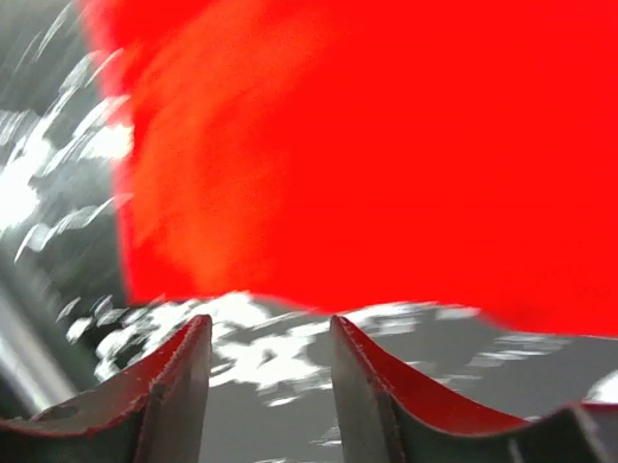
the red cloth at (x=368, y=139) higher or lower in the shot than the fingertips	Higher
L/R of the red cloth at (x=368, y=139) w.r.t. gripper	Right
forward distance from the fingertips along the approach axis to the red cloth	0.066 m
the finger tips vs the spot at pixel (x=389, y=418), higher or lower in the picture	Higher
